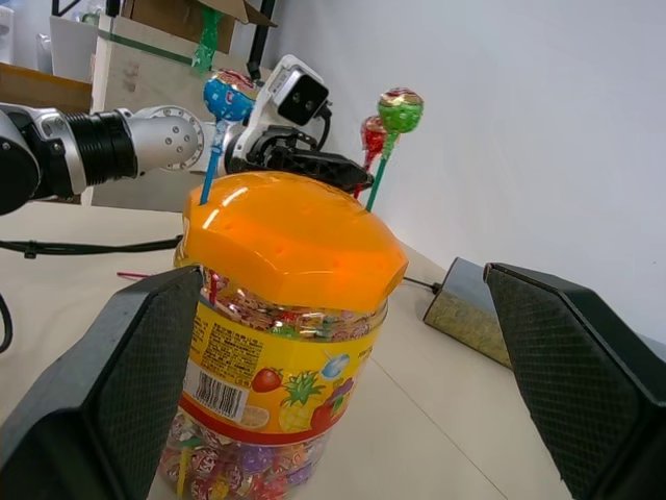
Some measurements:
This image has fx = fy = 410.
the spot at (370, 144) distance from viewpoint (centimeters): 32.5
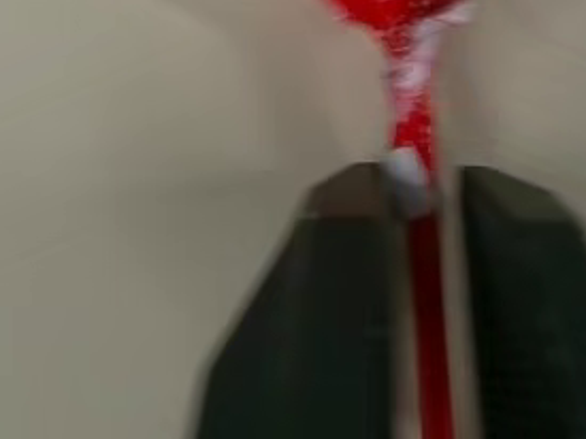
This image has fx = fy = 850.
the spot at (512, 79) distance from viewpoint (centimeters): 10.7
